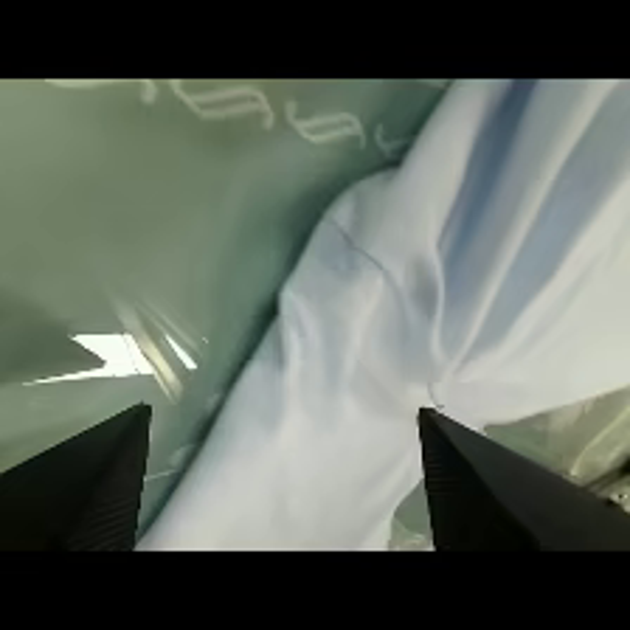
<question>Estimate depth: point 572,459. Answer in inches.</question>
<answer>22.6in.</answer>
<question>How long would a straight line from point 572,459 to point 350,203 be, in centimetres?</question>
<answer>44.7cm.</answer>
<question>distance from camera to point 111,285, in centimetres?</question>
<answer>17.4cm.</answer>
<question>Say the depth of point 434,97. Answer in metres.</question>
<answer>0.220m.</answer>
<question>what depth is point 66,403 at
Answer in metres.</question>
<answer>0.183m.</answer>
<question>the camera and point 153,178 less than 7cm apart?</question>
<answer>No.</answer>
